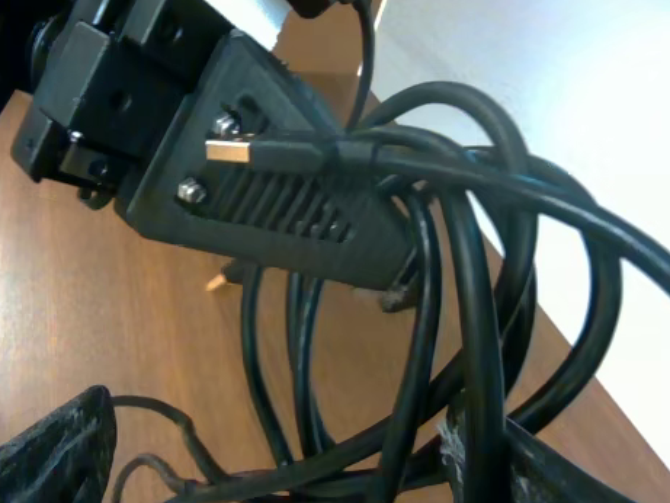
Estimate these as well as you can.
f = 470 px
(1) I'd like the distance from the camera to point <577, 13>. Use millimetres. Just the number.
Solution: 590
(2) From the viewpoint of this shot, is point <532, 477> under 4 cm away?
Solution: Nope
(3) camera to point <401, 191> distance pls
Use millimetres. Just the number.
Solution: 118
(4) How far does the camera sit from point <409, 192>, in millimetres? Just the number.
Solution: 117
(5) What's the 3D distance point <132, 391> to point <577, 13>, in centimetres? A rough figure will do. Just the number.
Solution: 65
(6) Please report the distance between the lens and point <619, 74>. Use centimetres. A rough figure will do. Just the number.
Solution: 55
